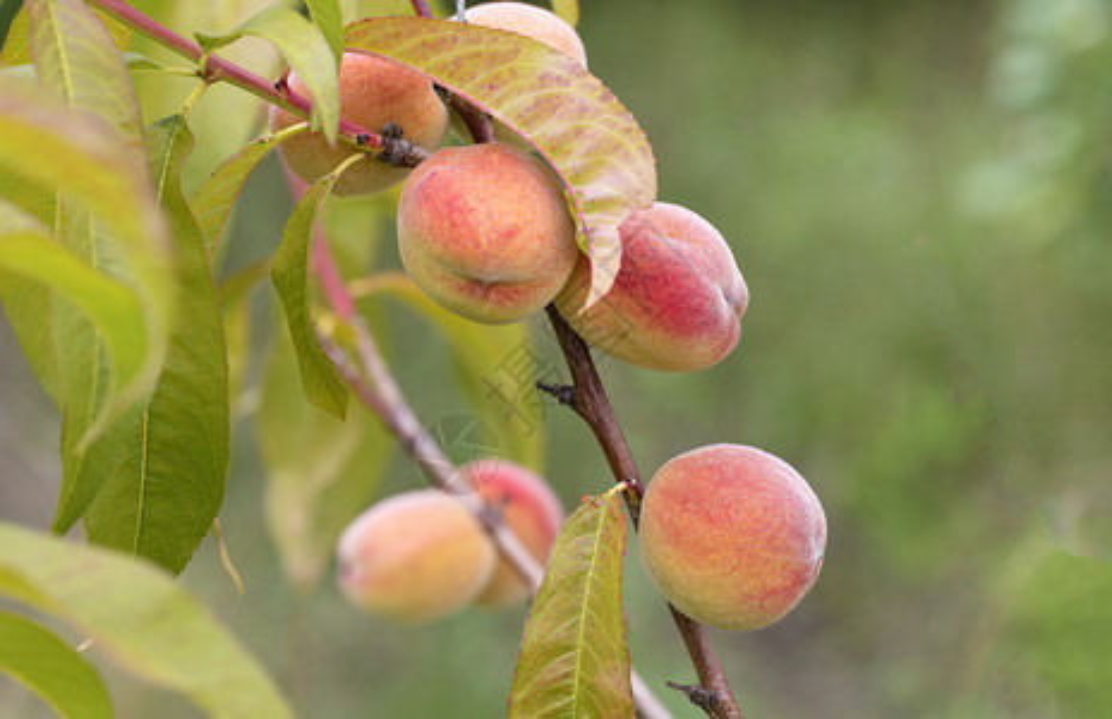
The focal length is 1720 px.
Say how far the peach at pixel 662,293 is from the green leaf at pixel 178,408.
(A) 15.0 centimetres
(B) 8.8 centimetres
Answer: A
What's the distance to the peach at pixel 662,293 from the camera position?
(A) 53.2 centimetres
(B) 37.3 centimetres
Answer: A
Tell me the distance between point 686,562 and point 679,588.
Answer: 0.9 centimetres
